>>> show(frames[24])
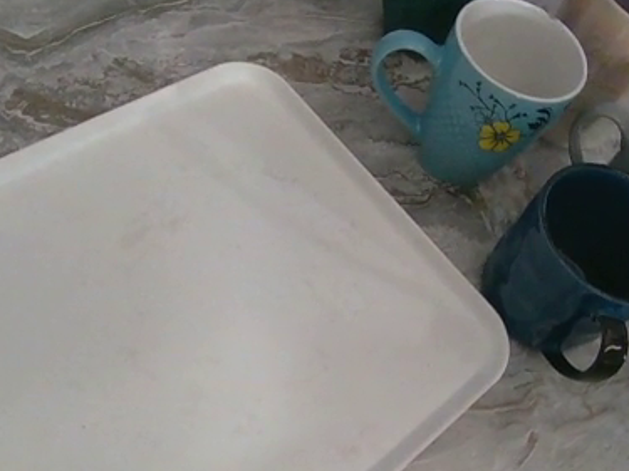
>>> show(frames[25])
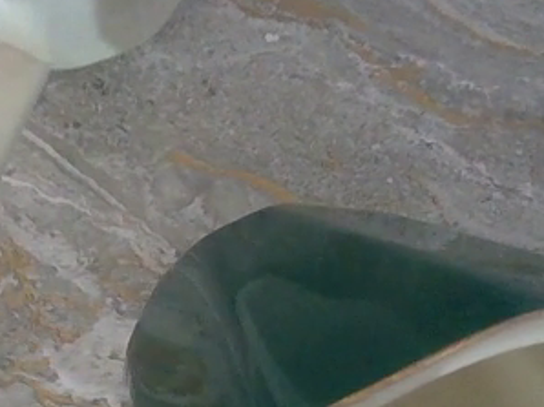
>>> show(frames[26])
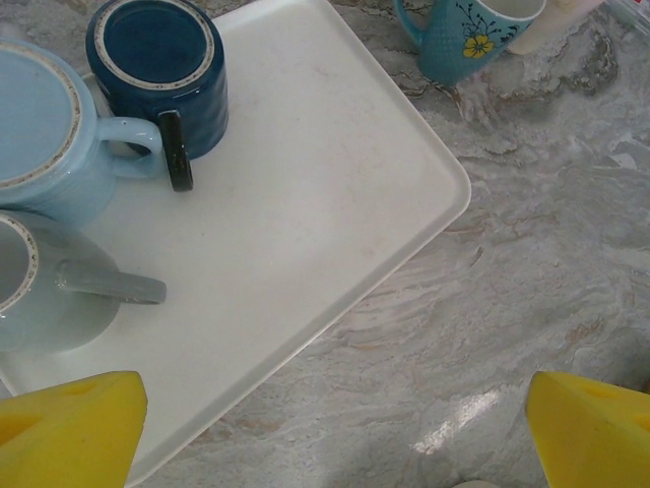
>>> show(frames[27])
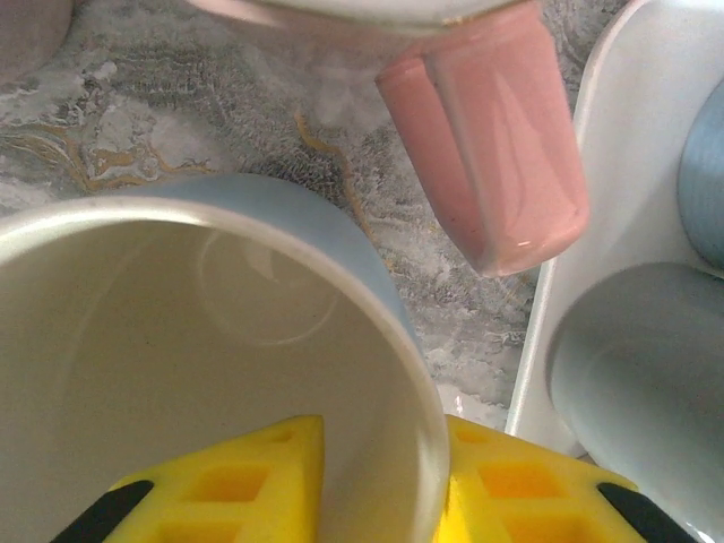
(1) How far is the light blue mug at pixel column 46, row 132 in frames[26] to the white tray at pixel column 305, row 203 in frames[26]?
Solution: Looks like 18.3 cm.
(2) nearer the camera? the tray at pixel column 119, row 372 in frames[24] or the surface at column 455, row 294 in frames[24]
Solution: Looks like the tray at pixel column 119, row 372 in frames[24].
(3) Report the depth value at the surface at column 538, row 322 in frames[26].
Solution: Estimated at 36.8 cm.
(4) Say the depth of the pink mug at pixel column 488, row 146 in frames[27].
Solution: I'd say 5.6 cm.
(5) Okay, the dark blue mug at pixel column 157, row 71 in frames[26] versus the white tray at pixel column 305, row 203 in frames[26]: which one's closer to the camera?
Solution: The dark blue mug is nearer the lens.
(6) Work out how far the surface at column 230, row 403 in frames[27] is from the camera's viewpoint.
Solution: Its depth is about 13.6 cm.
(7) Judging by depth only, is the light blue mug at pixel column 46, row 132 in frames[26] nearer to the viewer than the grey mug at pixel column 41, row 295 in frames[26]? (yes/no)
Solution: No
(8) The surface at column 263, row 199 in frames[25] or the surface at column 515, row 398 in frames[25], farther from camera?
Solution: I think the surface at column 263, row 199 in frames[25].
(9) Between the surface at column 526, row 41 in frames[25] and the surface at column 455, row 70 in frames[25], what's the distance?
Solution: I'd say 2.2 cm.
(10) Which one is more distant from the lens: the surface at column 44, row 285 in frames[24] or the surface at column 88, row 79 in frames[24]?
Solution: The surface at column 88, row 79 in frames[24] is the more distant one.
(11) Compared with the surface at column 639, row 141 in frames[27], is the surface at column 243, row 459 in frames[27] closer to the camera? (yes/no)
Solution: Yes
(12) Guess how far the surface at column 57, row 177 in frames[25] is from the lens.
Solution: Around 21.4 cm.
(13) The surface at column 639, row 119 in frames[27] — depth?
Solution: 15.1 cm from the camera.
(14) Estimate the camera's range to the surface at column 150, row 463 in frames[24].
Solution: It's roughly 31.8 cm from the lens.
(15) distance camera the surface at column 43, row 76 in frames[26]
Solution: Looks like 22.8 cm.
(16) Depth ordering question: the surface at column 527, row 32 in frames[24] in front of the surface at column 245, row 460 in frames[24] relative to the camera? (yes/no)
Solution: No
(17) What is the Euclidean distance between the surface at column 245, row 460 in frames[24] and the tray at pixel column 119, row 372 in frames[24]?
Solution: Somewhere around 7.9 cm.
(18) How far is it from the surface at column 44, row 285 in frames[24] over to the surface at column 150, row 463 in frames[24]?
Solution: It comes to 11.2 cm.
